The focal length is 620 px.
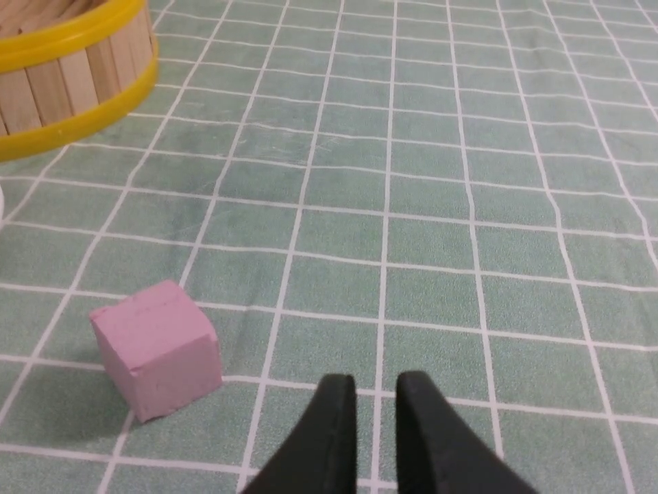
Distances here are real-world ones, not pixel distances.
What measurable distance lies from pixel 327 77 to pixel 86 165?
0.646ft

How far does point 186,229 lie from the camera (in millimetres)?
342

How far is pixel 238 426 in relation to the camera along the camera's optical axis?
0.823ft

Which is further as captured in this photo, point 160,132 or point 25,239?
point 160,132

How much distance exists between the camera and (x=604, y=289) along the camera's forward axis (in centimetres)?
32.0

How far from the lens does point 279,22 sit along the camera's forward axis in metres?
0.557

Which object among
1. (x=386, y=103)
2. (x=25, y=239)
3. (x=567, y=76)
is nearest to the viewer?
(x=25, y=239)

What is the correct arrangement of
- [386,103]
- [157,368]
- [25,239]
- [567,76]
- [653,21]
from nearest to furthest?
[157,368] → [25,239] → [386,103] → [567,76] → [653,21]

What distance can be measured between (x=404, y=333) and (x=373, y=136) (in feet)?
0.574

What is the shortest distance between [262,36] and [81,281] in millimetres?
307

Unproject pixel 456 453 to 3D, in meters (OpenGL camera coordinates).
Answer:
(0.017, -0.028, -0.084)

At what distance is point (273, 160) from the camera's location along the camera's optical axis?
395 mm

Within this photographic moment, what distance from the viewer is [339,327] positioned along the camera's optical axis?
293 millimetres

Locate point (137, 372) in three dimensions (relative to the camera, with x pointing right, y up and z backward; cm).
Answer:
(-6.9, -4.5, -22.7)

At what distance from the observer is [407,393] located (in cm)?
10.3

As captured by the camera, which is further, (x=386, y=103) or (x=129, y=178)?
(x=386, y=103)

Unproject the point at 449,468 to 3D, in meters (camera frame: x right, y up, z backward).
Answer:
(0.016, -0.029, -0.080)

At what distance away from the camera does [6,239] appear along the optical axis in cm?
32.9

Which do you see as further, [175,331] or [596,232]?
[596,232]

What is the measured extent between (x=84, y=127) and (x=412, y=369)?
0.867 ft

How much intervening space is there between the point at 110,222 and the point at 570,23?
466 millimetres

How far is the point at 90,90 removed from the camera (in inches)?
15.55

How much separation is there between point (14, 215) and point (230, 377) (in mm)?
165
